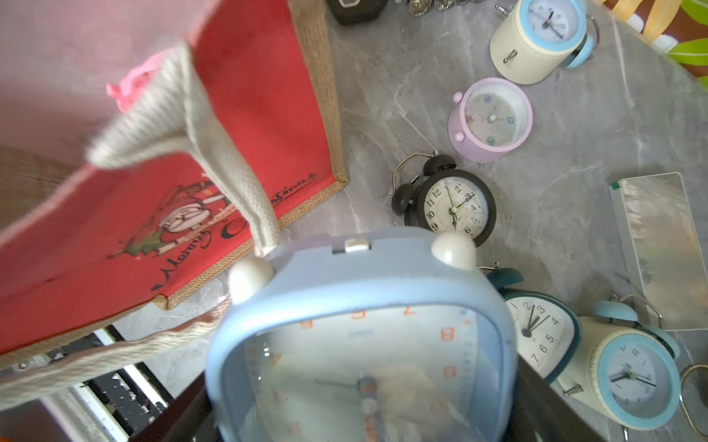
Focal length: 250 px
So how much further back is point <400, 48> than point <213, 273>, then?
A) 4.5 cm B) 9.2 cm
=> A
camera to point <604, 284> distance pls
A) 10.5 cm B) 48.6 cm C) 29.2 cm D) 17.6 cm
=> C
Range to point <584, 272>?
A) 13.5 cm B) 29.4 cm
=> B
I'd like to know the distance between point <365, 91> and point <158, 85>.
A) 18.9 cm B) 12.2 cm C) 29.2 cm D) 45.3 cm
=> C
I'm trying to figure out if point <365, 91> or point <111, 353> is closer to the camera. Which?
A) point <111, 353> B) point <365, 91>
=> A
